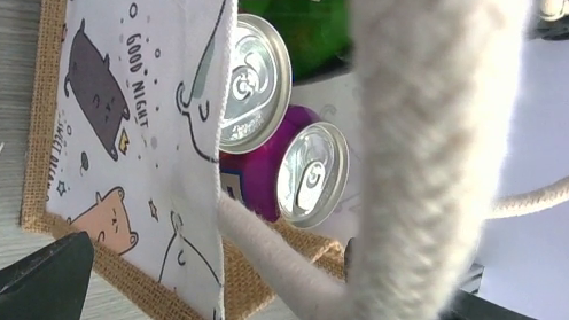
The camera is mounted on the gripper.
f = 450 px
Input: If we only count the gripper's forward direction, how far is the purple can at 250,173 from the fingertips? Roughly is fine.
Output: 2 inches
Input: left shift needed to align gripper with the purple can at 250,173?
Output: no
